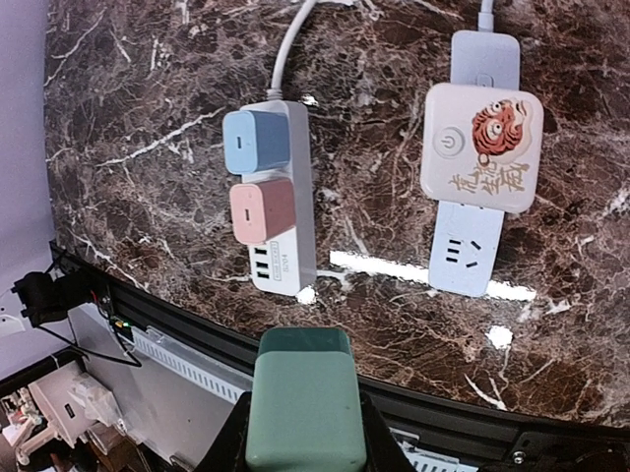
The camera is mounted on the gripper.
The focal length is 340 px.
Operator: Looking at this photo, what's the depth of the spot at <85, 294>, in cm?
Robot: 51.7 cm
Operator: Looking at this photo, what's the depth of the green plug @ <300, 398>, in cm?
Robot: 7.1 cm
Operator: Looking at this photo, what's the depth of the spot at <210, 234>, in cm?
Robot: 34.9 cm
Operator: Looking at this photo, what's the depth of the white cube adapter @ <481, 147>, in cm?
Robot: 13.3 cm
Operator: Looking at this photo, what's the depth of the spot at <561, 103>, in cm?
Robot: 16.9 cm
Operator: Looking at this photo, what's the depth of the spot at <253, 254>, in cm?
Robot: 28.7 cm
